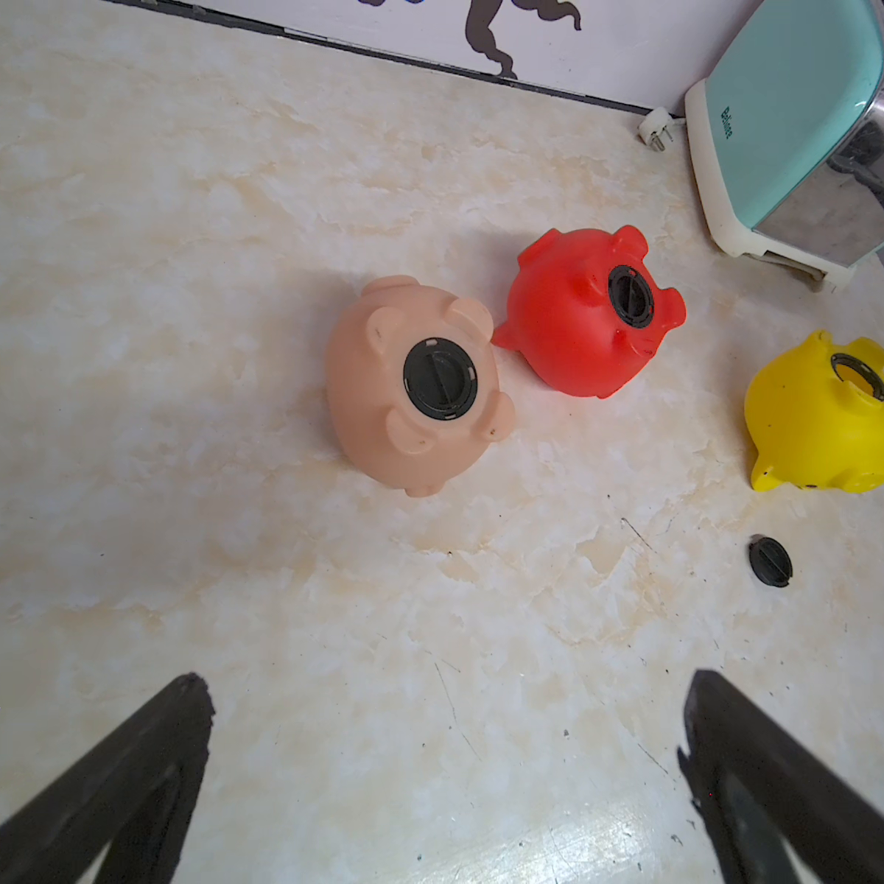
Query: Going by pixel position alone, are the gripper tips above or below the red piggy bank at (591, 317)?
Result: below
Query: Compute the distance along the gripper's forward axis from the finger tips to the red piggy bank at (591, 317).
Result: 25.8 centimetres
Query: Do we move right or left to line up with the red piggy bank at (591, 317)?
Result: right
